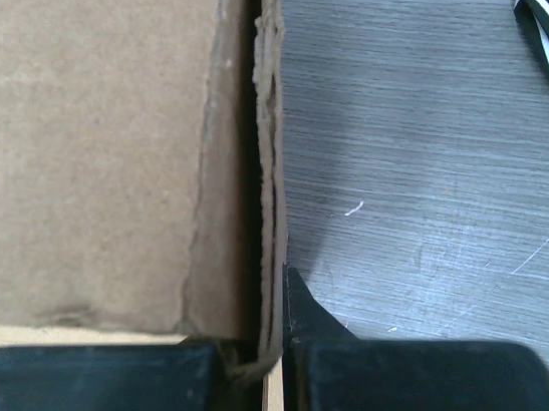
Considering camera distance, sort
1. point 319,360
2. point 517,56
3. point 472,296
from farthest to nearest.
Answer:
point 472,296 > point 517,56 > point 319,360

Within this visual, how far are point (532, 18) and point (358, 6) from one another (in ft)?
0.26

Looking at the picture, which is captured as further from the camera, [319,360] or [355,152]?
[355,152]

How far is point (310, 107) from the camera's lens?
213 mm

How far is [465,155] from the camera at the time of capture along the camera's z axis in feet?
0.66

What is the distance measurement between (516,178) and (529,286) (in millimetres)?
57

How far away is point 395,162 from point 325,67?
6.2 cm

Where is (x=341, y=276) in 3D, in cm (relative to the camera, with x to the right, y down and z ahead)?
(3.8, 4.1, 22.4)

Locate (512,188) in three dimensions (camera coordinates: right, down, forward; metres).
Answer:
(0.120, -0.008, 0.197)

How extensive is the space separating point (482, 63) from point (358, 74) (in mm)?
59

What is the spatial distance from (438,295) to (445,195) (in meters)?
0.06

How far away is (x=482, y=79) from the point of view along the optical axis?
19.3cm

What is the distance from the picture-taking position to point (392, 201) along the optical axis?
0.21 meters

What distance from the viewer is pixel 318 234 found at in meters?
0.22

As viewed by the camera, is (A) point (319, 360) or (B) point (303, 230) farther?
(B) point (303, 230)

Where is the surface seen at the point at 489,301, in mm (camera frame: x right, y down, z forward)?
(116, 52, 208)

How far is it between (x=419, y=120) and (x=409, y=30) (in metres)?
0.04

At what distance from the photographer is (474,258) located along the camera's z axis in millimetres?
206

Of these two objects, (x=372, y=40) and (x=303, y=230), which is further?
(x=303, y=230)

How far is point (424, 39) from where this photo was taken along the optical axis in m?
0.20

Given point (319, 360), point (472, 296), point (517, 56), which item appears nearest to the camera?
point (319, 360)

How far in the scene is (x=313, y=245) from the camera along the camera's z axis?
8.85 inches

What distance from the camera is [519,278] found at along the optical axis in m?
0.20
